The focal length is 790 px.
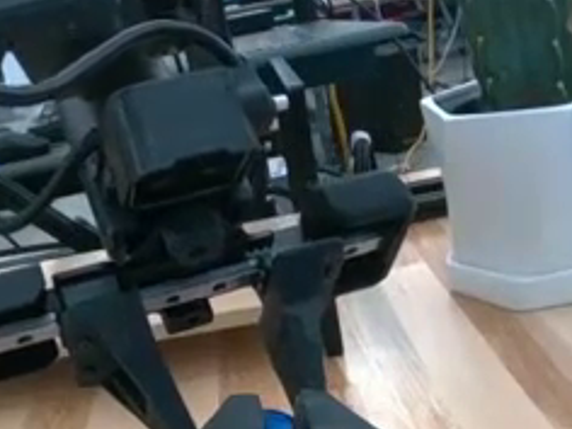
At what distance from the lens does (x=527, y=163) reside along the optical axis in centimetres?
52.2

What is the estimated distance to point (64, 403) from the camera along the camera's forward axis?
0.540 m

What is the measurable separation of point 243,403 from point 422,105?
48.5 centimetres

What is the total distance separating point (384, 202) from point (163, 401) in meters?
0.123

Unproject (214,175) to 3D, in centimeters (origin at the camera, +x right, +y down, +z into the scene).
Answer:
(-2.6, -1.3, 28.3)

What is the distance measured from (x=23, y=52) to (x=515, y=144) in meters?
0.335

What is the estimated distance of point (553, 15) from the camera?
52.2cm

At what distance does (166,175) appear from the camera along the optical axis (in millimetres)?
269

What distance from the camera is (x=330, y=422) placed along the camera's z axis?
0.299 feet

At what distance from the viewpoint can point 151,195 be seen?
279 mm

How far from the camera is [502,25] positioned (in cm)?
53.1

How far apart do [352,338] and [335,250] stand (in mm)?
235

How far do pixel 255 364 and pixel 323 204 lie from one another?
0.784ft

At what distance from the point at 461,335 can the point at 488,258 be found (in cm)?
7.5

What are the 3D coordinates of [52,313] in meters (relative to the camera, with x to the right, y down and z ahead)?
(-0.092, 0.039, 0.297)

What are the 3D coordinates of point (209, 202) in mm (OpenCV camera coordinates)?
(-30, -4, 304)

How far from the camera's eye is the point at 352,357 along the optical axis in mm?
507

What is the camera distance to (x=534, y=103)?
1.787ft
